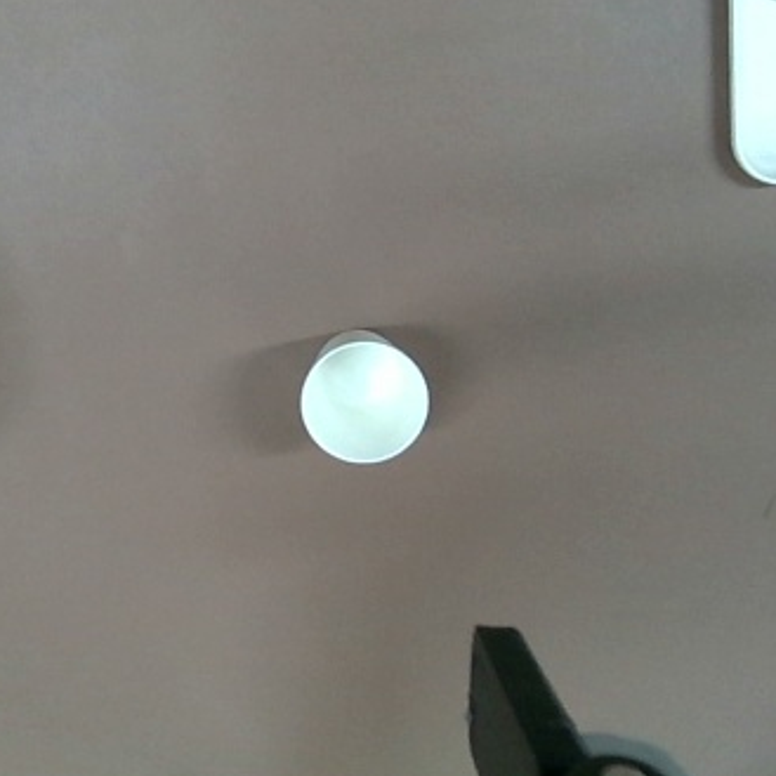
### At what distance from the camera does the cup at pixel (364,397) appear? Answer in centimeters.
approximately 55.5 centimeters

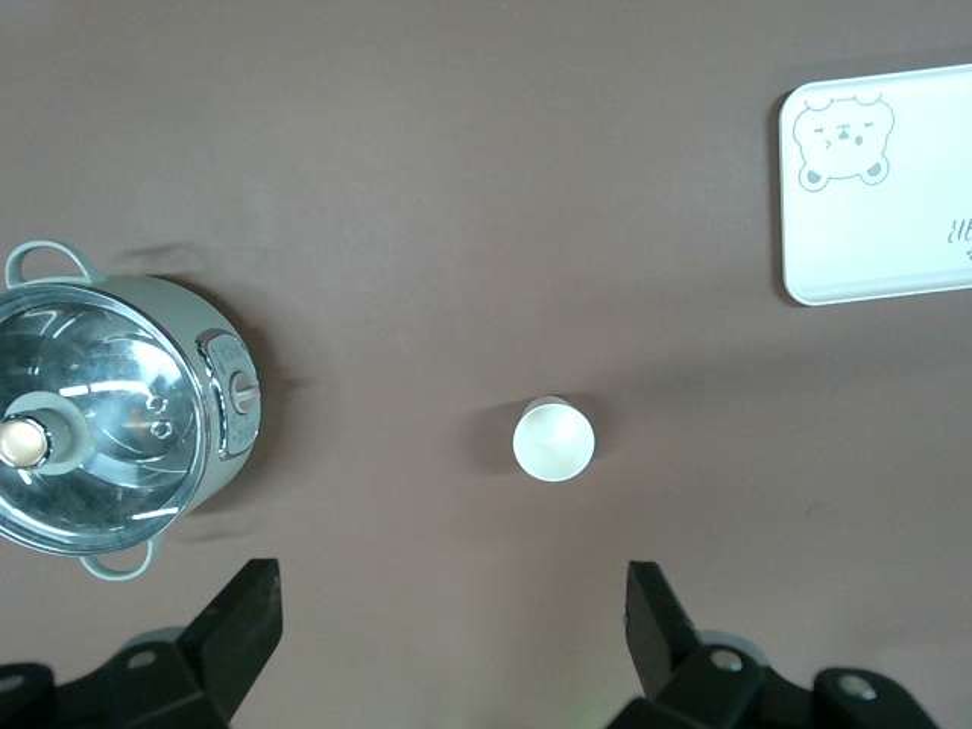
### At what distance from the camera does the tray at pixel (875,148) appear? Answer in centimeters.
approximately 60.2 centimeters

